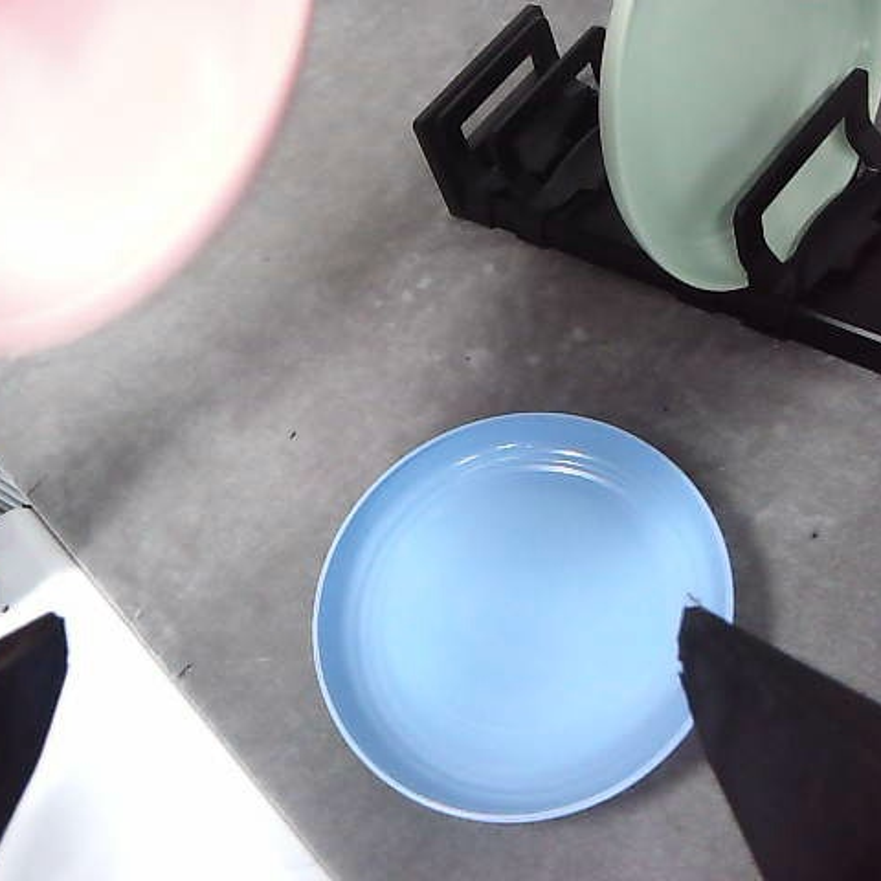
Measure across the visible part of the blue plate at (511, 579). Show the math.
Real size ≈ 19.5 cm
Edges: (447, 811), (590, 420)
Size in pixels = sqrt((590 - 447)^2 + (811 - 420)^2) = 416 px
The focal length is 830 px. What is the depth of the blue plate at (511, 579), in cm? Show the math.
Depth = focal length * real size / size in pixels = 830 * 19.5 / 416 = 38.9 cm
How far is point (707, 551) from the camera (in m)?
0.366
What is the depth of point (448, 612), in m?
0.412
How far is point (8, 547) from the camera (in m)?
0.587
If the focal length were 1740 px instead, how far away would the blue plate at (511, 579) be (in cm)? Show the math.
Depth = focal length * real size / size in pixels = 1740 * 19.5 / 416 = 81.6 cm
